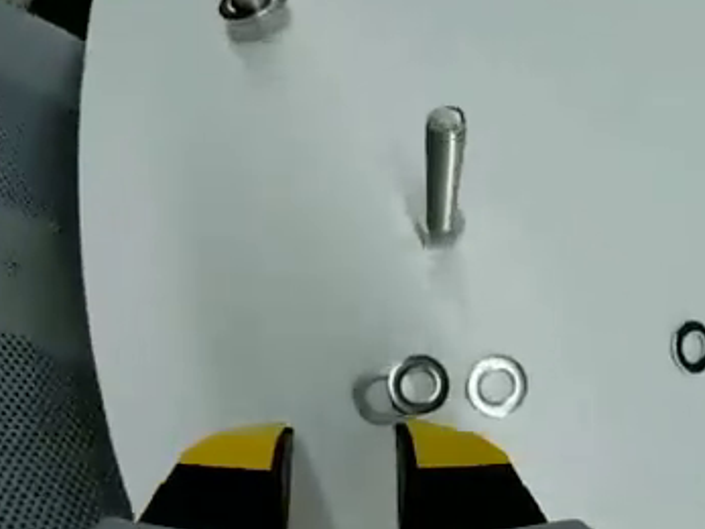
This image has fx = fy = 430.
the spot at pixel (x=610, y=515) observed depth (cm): 10.5
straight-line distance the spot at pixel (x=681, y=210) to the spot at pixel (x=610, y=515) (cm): 11.6
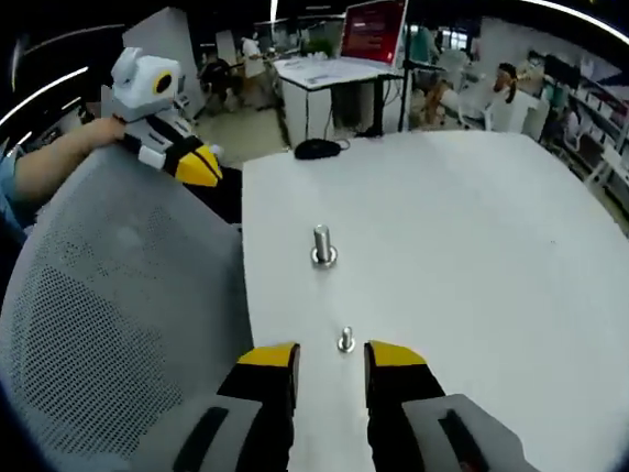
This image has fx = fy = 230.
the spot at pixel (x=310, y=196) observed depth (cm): 44.6
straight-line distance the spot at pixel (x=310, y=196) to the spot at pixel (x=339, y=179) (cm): 7.7
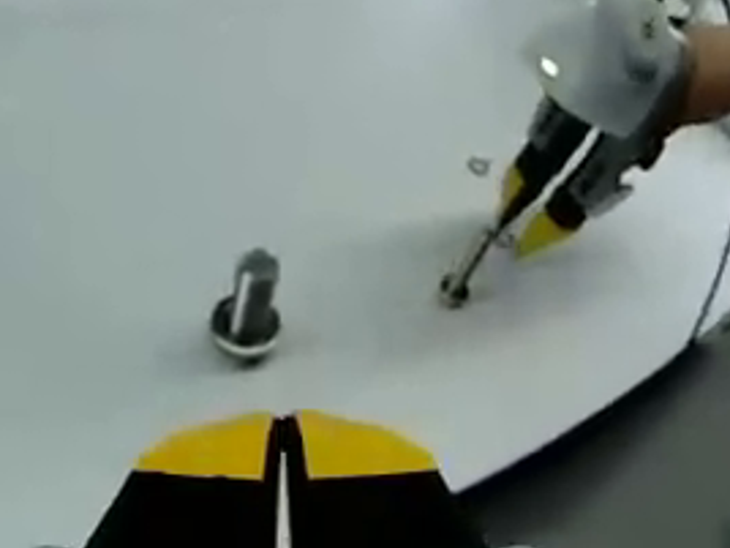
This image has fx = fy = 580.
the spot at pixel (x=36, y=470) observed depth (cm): 22.8
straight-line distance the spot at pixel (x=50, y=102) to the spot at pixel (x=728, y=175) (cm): 71.3
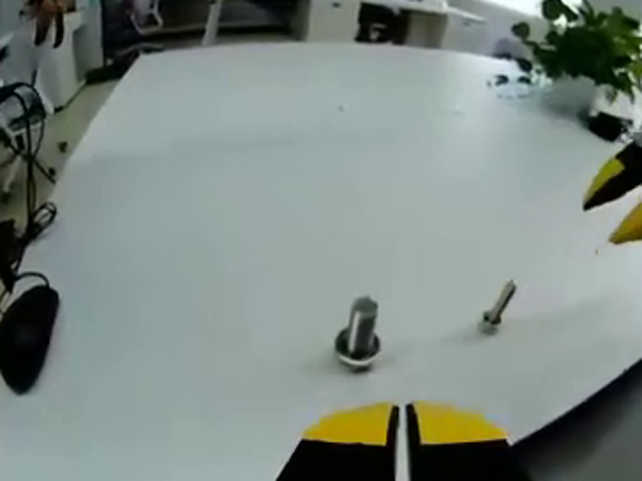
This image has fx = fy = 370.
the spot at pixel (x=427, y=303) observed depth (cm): 34.1
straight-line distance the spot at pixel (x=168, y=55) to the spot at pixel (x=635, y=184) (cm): 119.1
